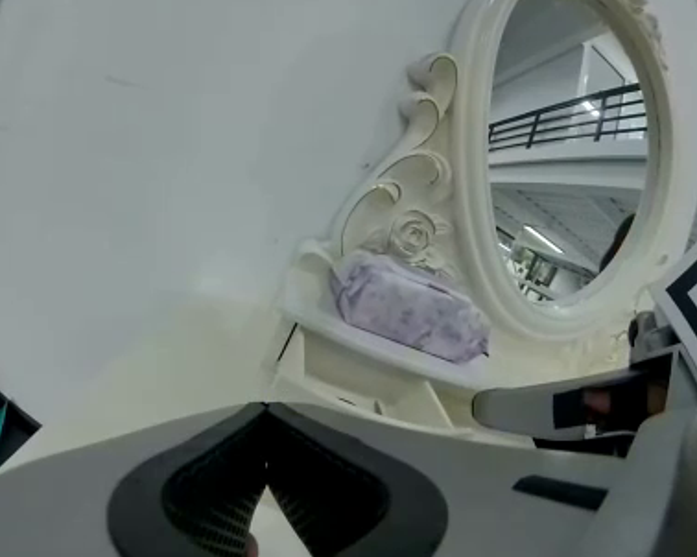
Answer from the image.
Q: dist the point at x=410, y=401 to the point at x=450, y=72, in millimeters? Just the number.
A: 373
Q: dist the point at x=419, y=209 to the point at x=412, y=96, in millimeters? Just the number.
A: 137
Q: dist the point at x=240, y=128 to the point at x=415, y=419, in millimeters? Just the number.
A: 395
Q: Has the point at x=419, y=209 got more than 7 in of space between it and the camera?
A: yes
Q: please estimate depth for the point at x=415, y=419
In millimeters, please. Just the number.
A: 261
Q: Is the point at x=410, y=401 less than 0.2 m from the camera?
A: no
